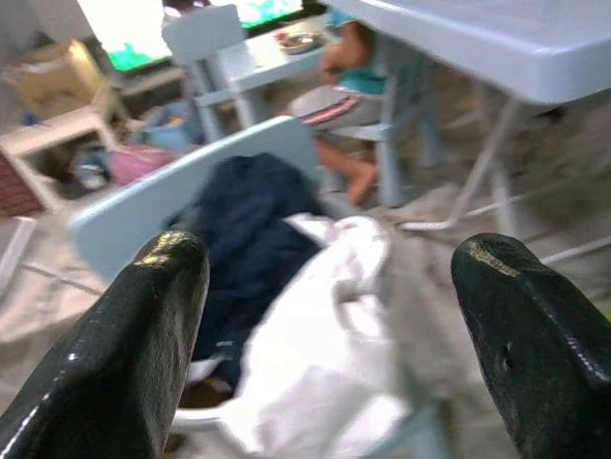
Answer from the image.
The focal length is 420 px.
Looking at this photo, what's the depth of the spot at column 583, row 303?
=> ~0.067 m
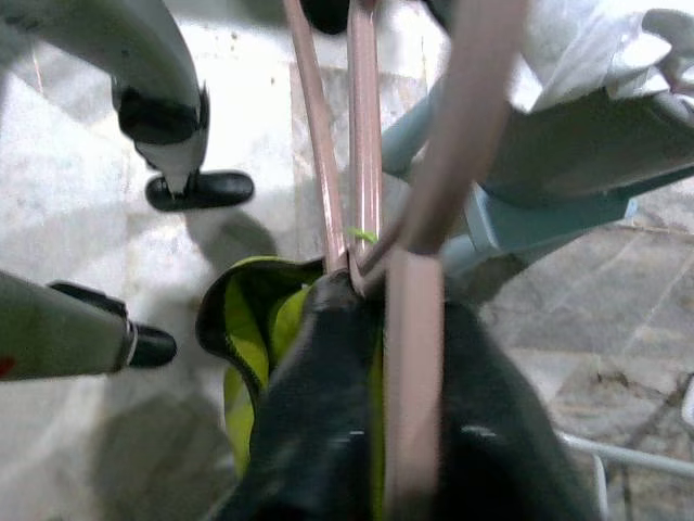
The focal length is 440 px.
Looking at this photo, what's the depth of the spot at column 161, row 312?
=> ~0.759 m
